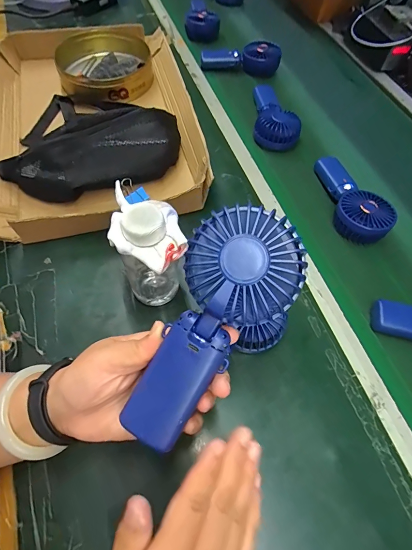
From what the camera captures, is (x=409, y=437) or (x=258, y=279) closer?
(x=258, y=279)

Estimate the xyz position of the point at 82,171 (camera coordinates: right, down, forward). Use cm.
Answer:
(-18.5, -15.5, 47.6)

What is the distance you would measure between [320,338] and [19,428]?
337 millimetres

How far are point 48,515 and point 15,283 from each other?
273 mm

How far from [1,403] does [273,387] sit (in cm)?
27.1

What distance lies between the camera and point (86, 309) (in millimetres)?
416

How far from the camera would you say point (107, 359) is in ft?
0.751

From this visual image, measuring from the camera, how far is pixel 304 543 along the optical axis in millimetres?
308

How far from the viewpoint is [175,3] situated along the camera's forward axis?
101.6 cm

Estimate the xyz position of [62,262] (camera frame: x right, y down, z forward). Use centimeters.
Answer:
(-20.5, -1.8, 45.2)

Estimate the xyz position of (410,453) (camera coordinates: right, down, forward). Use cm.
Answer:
(22.8, 19.9, 35.3)

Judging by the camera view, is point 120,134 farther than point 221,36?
No

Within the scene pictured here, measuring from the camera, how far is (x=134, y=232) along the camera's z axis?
0.998 ft

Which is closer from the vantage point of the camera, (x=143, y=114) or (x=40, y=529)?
(x=40, y=529)

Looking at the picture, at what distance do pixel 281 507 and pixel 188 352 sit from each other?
230 mm

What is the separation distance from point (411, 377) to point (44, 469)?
1.697 ft

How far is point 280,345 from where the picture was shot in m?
0.396

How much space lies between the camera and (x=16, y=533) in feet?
0.991

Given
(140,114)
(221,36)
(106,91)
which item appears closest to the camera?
(140,114)

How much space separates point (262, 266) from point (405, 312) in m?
0.320

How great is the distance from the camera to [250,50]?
2.362 ft

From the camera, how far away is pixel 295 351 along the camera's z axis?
1.298 ft

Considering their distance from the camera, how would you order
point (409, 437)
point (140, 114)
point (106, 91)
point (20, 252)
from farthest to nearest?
1. point (106, 91)
2. point (140, 114)
3. point (20, 252)
4. point (409, 437)
